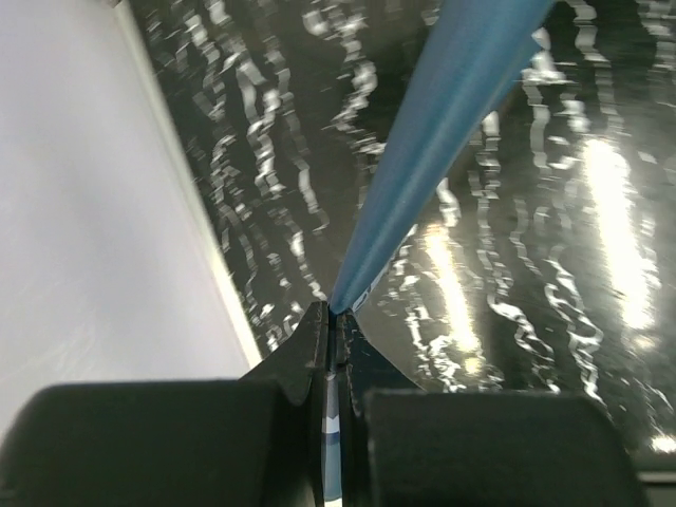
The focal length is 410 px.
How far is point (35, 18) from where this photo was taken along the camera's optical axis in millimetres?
434

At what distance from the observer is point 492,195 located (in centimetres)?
39.6

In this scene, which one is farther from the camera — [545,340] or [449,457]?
[545,340]

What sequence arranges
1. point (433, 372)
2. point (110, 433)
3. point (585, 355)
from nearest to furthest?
point (110, 433)
point (585, 355)
point (433, 372)

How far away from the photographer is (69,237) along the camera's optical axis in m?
0.419

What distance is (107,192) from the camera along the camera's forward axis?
0.467 m

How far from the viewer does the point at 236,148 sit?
478 millimetres

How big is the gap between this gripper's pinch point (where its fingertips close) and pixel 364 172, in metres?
0.305

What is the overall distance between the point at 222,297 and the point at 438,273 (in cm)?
28.8

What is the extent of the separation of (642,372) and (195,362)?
499 mm

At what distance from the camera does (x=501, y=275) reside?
0.414 meters

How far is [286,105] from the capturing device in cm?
44.2

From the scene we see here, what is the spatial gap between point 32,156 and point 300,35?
0.293 meters

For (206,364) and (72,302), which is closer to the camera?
(72,302)

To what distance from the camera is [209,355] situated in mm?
553

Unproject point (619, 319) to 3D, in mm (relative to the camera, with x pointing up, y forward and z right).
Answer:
(-59, 388, 266)

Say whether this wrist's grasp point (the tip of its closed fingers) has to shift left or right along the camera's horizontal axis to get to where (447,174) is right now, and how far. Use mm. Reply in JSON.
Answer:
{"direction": "right", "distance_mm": 108}

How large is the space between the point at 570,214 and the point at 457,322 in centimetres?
15.5

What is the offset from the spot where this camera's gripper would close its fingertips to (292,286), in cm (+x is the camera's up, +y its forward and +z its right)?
(-1.7, 35.6, -5.6)

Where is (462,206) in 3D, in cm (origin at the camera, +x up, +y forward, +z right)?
(5.1, 40.9, 12.2)

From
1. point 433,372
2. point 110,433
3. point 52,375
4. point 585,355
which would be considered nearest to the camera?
point 110,433

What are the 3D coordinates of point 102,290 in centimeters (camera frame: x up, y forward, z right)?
(-3.6, 44.0, -25.5)

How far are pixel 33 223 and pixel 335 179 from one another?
0.983 feet

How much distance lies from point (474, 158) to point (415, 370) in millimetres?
349

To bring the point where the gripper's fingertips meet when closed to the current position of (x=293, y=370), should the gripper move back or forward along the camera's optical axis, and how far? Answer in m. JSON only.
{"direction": "back", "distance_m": 0.064}

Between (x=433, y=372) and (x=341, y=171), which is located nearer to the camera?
(x=341, y=171)

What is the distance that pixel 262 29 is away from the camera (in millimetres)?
428
